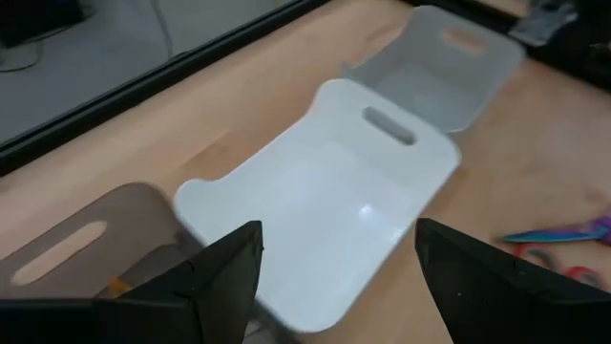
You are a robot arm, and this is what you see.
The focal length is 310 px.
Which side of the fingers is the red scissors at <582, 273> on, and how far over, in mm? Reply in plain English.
From here, 238 millimeters right.
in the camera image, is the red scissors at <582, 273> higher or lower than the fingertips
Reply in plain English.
In the camera image, the red scissors at <582, 273> appears lower than the fingertips.
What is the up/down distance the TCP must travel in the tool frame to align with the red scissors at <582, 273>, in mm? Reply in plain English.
The red scissors at <582, 273> are 123 millimeters down.
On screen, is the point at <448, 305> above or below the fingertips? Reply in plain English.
In the photo, the point at <448, 305> is below the fingertips.
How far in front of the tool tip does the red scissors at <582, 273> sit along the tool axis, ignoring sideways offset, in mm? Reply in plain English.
Around 134 millimeters forward.
